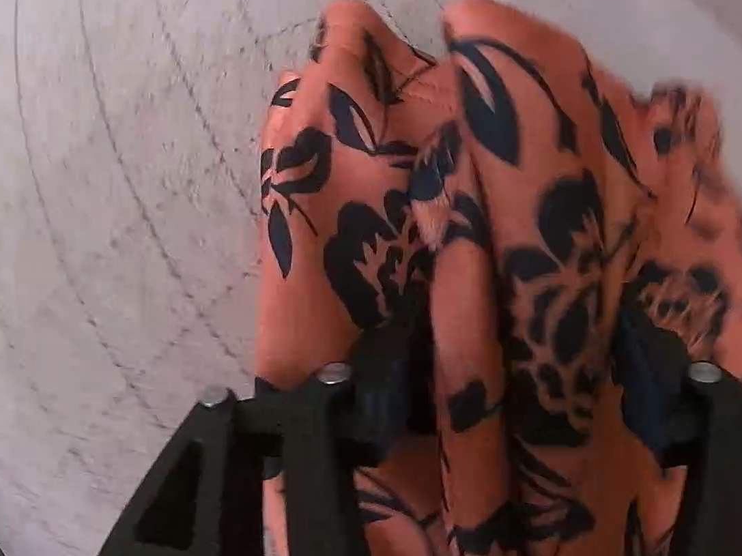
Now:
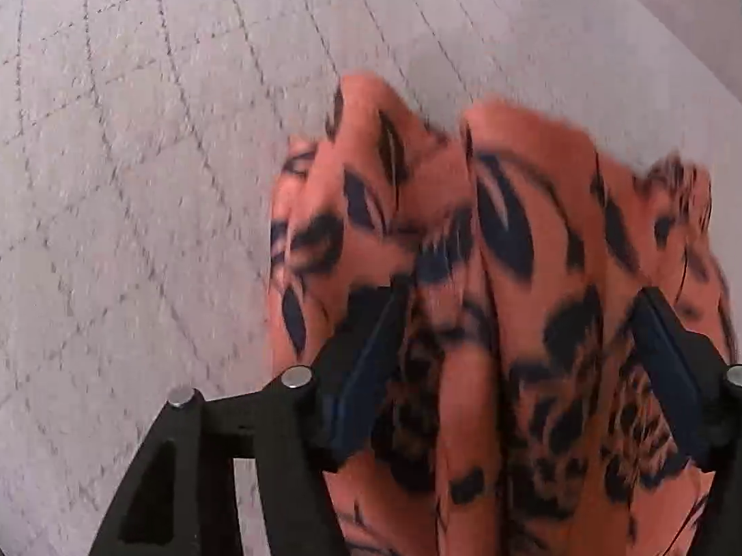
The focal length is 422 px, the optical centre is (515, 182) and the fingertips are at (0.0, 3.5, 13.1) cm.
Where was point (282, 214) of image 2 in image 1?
[270, 143]
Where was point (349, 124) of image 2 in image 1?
[332, 44]
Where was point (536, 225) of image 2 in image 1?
[521, 102]
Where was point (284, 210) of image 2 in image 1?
[272, 139]
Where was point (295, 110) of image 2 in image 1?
[284, 54]
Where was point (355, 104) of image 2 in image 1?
[338, 25]
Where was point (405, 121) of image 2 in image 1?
[392, 45]
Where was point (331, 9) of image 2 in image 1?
out of view
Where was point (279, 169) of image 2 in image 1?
[268, 106]
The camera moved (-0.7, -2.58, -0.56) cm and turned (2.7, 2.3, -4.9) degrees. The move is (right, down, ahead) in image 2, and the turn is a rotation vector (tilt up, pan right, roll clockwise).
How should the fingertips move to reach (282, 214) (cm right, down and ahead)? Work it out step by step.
Same point in image 1: (270, 143)
Lens distortion: too large to triangulate
Depth by eye ≈ 12.9 cm
Right of the camera ≈ -8.0 cm
Down from the camera ≈ 1.1 cm
Offset = (right, down, depth) − fingertips = (-8.0, 1.1, 12.9) − (0.0, 3.5, 13.1) = (-8.0, -2.4, -0.2) cm
Between the fingers? no
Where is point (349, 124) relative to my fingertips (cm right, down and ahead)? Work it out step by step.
Same point in image 1: (332, 44)
Lens distortion: too large to triangulate
Depth by eye ≈ 13.2 cm
Right of the camera ≈ -5.5 cm
Down from the camera ≈ -1.9 cm
Offset = (right, down, depth) − fingertips = (-5.5, -1.9, 13.2) − (0.0, 3.5, 13.1) = (-5.5, -5.4, 0.1) cm
Between the fingers? no
